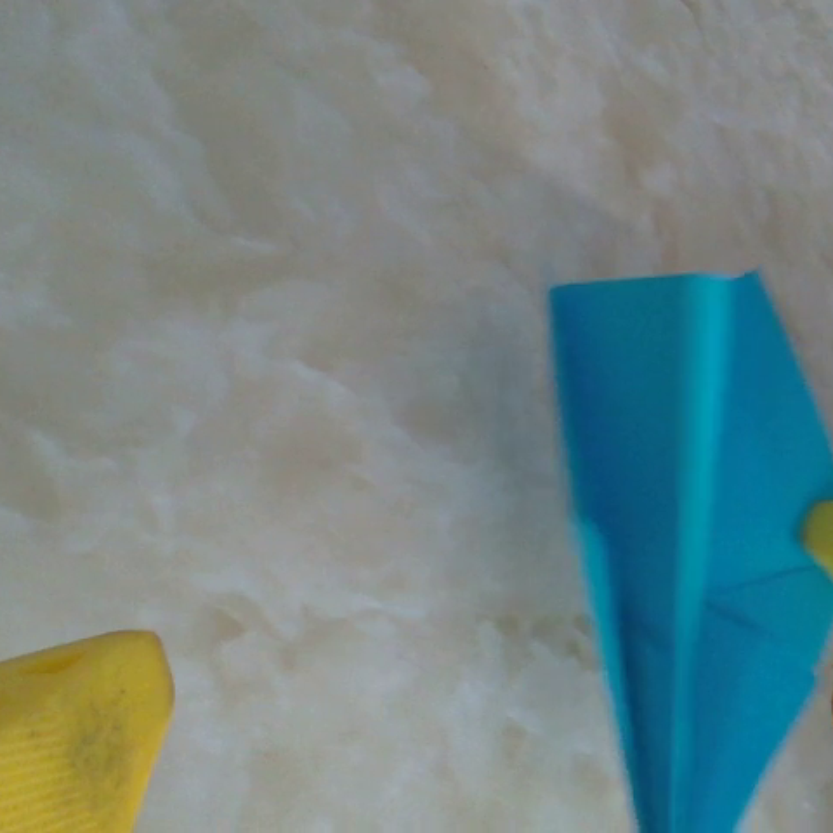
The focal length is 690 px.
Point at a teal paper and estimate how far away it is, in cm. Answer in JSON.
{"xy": [700, 455], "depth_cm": 17.8}
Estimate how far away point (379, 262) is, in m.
0.224
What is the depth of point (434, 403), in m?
0.231
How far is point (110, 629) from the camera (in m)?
0.167
